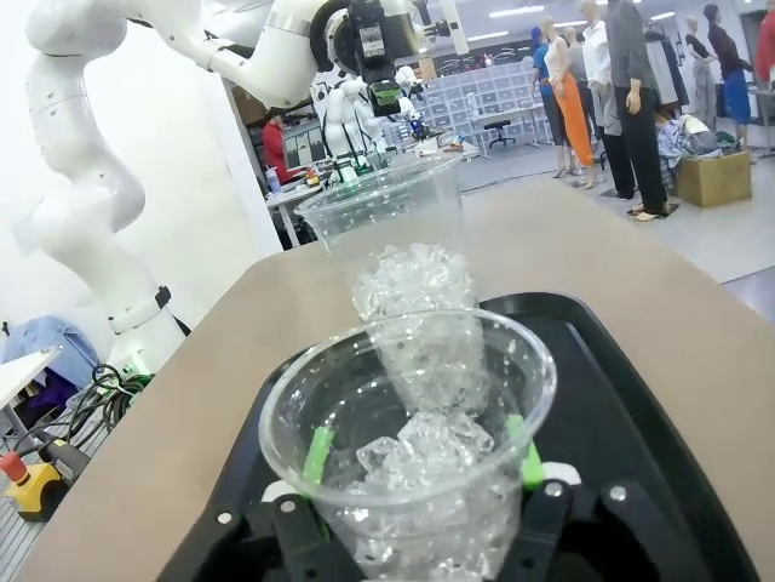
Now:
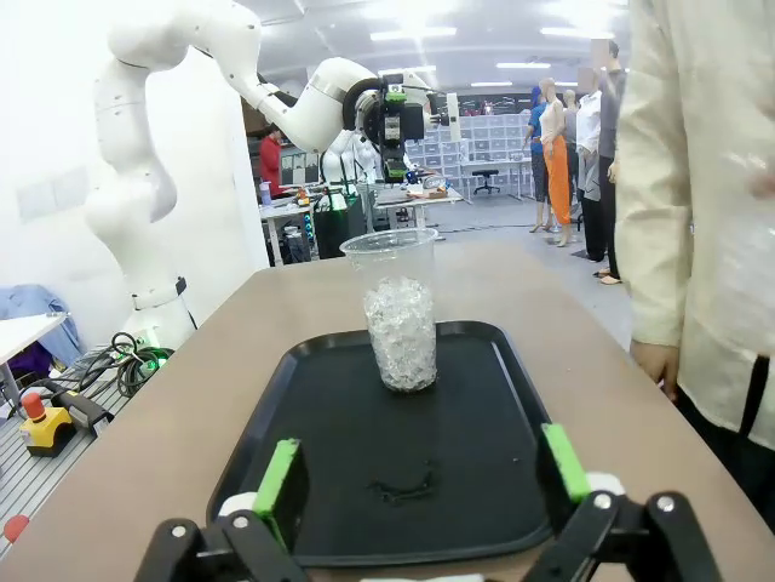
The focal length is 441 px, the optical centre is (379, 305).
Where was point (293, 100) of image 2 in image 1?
[252, 50]
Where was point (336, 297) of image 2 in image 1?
[340, 283]
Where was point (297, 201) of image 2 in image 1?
[306, 182]
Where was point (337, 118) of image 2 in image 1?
[305, 56]
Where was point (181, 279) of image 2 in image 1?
[162, 289]
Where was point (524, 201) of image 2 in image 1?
[542, 148]
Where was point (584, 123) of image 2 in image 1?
[591, 56]
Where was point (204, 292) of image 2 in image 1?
[218, 294]
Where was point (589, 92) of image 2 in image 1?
[590, 24]
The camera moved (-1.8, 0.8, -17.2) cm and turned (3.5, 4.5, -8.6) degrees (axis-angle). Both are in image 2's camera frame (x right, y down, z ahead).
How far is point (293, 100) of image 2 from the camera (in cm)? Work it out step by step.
Same point in image 1: (252, 50)
Lens distortion: too large to triangulate
Estimated depth ~ 72.6 cm
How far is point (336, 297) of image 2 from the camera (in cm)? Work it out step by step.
Same point in image 1: (340, 283)
Lens distortion: small
Without the rotation = (340, 283) rotated by (-3.5, -4.5, 8.6) degrees = (307, 302)
Parallax in x = 307 - 336 = -29 px
Pixels from centre = 307 - 379 = -72 px
Depth = (focal length * move right - pixels from centre * move ahead) / parallax = (441 * (-1.8) - (-72) * (-17.2)) / (-29) = (-793.8 - 1238.4) / (-29) = -2032.2 / (-29) = 70.1 cm
